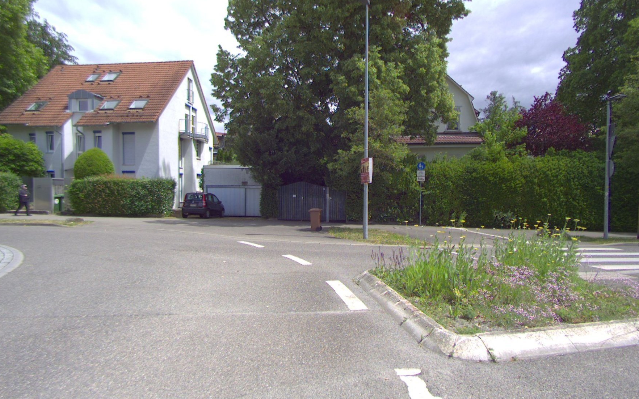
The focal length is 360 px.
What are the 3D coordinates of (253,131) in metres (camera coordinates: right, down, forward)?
(-3.36, -3.31, 17.89)

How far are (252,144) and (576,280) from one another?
15.0 meters

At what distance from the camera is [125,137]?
25.7 m

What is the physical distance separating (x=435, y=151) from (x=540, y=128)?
588 cm

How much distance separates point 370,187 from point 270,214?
5.63 meters

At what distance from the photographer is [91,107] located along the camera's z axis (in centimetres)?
2549

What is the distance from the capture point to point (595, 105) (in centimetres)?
2258

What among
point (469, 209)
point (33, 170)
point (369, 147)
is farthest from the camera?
point (33, 170)

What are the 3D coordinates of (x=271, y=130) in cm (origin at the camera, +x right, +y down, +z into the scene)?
(-236, -327, 1738)

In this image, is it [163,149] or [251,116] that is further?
[163,149]

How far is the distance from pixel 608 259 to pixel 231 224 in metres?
13.2

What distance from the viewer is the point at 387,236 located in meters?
12.9

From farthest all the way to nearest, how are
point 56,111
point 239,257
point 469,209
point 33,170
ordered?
point 56,111
point 33,170
point 469,209
point 239,257

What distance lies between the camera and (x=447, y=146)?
79.9ft

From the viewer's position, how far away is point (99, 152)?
20965 millimetres

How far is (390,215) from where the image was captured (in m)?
19.3

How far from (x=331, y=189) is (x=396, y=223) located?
12.9 feet

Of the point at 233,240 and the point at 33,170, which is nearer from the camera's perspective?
the point at 233,240

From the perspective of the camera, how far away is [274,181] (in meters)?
19.5

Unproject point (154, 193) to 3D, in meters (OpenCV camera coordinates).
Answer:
(-9.46, -0.31, 20.12)

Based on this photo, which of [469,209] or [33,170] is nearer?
[469,209]

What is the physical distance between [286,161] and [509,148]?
11.8m

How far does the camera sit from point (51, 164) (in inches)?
999
